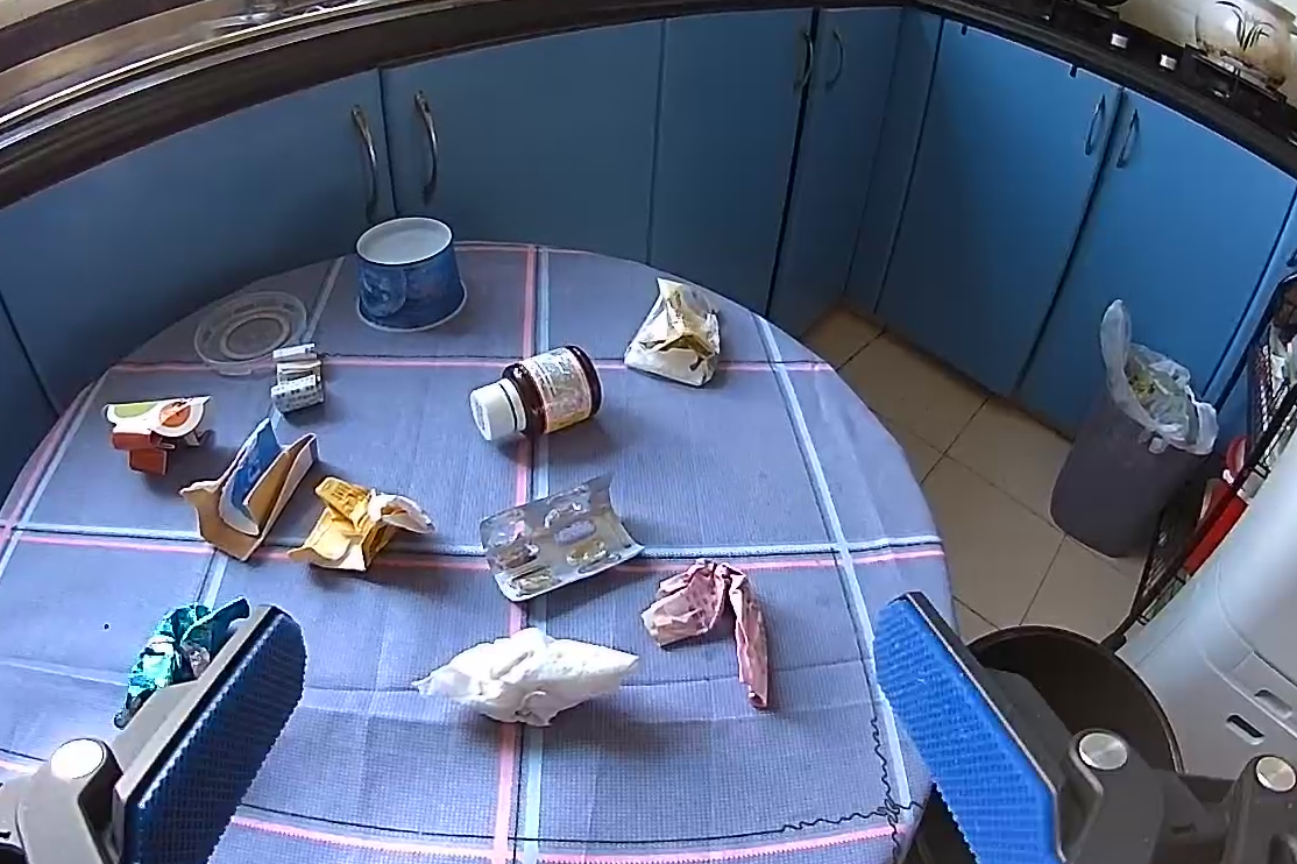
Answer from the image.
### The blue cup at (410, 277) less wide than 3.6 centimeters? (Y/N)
N

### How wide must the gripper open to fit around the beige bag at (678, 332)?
5.5 centimeters

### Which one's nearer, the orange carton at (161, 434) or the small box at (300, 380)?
the orange carton

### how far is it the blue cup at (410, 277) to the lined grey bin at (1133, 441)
113.6 centimeters

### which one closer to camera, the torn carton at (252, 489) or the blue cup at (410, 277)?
the torn carton

